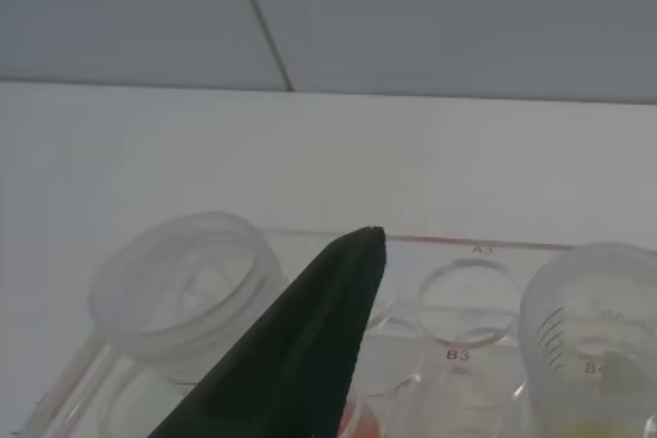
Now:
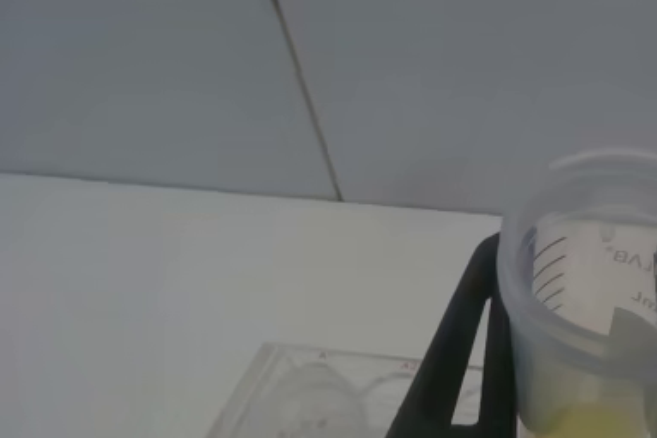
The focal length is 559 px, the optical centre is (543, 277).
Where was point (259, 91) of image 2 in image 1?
out of view
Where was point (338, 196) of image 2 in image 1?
[288, 86]
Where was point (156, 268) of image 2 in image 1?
[68, 171]
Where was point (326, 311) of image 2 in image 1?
[274, 209]
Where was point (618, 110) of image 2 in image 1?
out of view
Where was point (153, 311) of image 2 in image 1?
[65, 219]
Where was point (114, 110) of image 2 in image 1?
out of view
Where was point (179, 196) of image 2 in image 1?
[95, 91]
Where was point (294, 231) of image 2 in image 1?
[234, 123]
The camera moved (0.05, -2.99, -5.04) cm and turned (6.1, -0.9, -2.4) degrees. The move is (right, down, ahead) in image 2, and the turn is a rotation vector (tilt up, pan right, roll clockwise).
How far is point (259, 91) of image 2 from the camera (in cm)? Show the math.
In image 1: out of view, so can't triangulate
Depth by eye ≈ 35.0 cm
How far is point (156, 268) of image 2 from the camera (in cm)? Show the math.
In image 1: (68, 171)
Lens distortion: small
Corrected for the turn = (68, 171) rotated by (-6.1, 0.9, 2.4) degrees = (94, 214)
Shift in x = 94 − 156 = -62 px
Pixels from centre = 94 − 543 = -449 px
Depth = (focal length × move right − pixels from centre × move ahead) / shift = (559 × 0.05 − (-449) × (-5.04)) / (-62) = (27.95 − 2262.96) / (-62) = -2235.01 / (-62) = 36.0 cm
